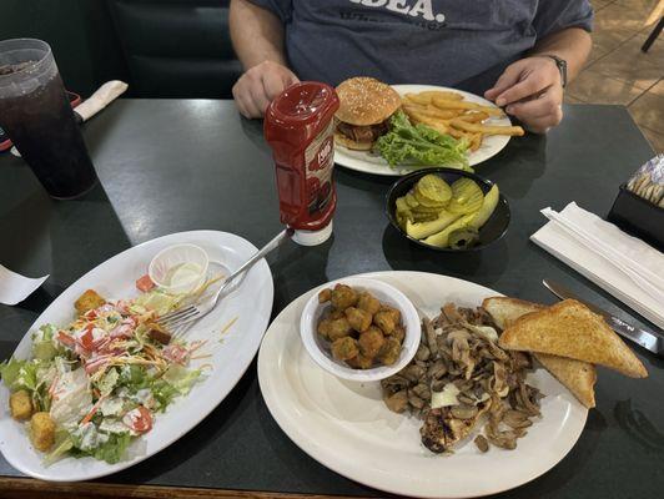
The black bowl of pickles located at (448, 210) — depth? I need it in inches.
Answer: 26.6
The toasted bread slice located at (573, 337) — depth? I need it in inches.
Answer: 21.1
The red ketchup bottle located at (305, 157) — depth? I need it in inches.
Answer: 23.0
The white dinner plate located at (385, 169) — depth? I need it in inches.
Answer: 30.0
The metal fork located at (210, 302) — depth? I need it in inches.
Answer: 24.4
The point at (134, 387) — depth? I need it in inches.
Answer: 21.3
